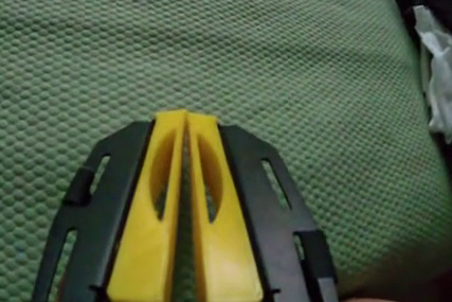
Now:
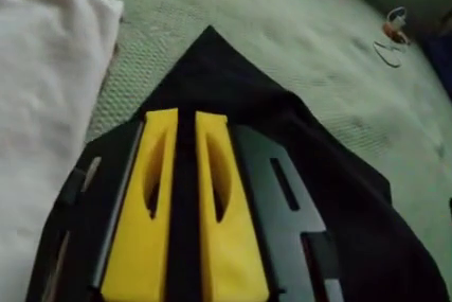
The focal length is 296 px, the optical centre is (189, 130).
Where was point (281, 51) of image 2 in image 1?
out of view
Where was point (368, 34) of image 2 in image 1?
out of view
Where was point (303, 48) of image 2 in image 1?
out of view
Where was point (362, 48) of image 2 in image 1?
out of view
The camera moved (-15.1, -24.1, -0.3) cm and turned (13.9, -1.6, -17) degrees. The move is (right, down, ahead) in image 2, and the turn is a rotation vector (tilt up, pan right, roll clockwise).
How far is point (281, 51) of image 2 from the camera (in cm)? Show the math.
Match in image 1: out of view, so can't triangulate
Estimated depth ≈ 52.1 cm
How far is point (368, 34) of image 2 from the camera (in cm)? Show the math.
Match in image 1: out of view, so can't triangulate
Estimated depth ≈ 95.0 cm
